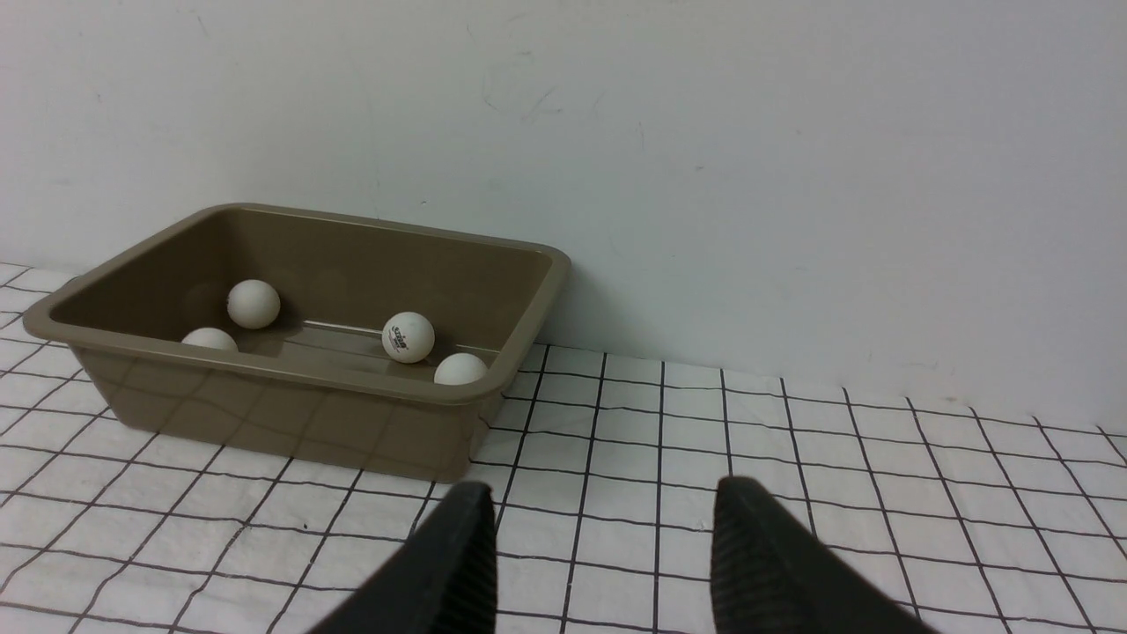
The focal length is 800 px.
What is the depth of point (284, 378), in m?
0.46
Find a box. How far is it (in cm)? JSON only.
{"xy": [291, 374], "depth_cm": 45.9}
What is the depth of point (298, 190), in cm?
66.5
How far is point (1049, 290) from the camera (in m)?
0.59
